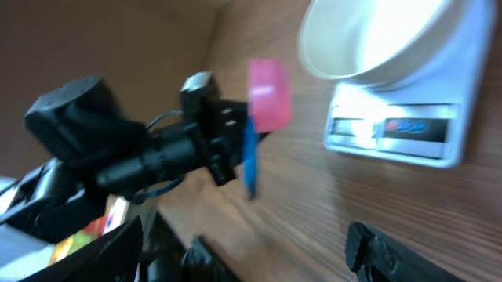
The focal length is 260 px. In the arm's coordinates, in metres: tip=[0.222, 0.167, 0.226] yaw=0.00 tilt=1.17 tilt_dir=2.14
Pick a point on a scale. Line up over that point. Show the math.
Scale: pixel (401, 124)
Going straight down, the gripper lands at: (458, 253)
Offset right in the picture ≈ -0.006 m
Offset up in the picture ≈ 0.129 m
Picture right, in the arm's axes = (cos(yaw), sin(yaw)) = (cos(0.00), sin(0.00)) = (1.000, 0.000)
Picture up, in the arm's axes = (-sin(yaw), cos(yaw)) = (0.000, 1.000)
Move = offset right · picture right + offset up · picture up = -0.006 · (1.000, 0.000) + 0.129 · (0.000, 1.000) = (-0.006, 0.129) m
Target = tip + move = (0.222, 0.167) + (-0.006, 0.129) = (0.216, 0.296) m
Length of the move = √((-0.006)² + 0.129²) = 0.129 m
Already lined up (within 0.02 m)? 0.129 ≥ 0.02, so no
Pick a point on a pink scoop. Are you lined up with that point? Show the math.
Pink scoop: pixel (269, 91)
Going straight down, the gripper lands at: (458, 253)
Offset right in the picture ≈ -0.054 m
Offset up in the picture ≈ 0.129 m
Picture right, in the arm's axes = (cos(yaw), sin(yaw)) = (cos(0.00), sin(0.00)) = (1.000, 0.000)
Picture up, in the arm's axes = (-sin(yaw), cos(yaw)) = (0.000, 1.000)
Move = offset right · picture right + offset up · picture up = -0.054 · (1.000, 0.000) + 0.129 · (0.000, 1.000) = (-0.054, 0.129) m
Target = tip + move = (0.222, 0.167) + (-0.054, 0.129) = (0.168, 0.296) m
Length of the move = √((-0.054)² + 0.129²) = 0.140 m
Lined up (within 0.02 m)? 0.140 ≥ 0.02, so no
